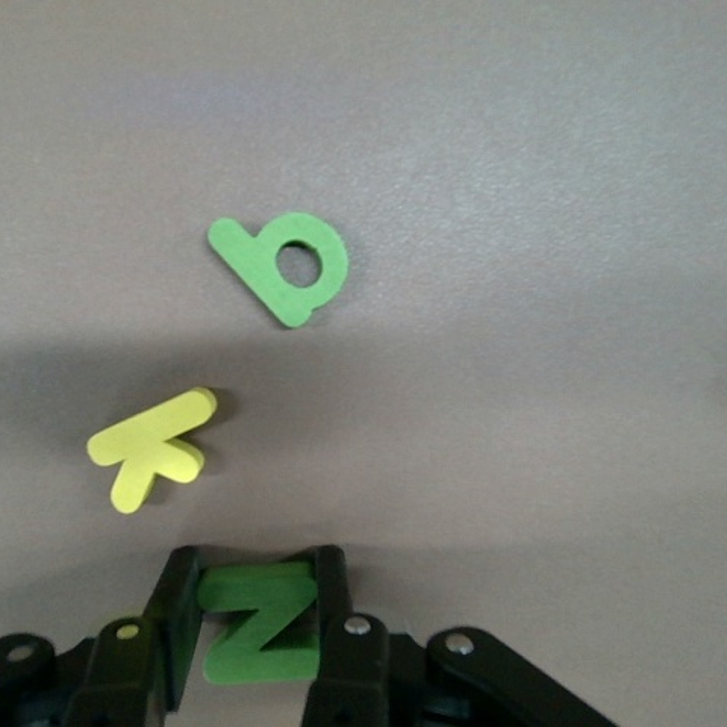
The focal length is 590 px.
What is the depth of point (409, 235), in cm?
14.5
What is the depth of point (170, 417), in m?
0.14
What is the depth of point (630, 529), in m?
0.15
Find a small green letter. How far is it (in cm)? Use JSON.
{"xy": [250, 256], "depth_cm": 14.0}
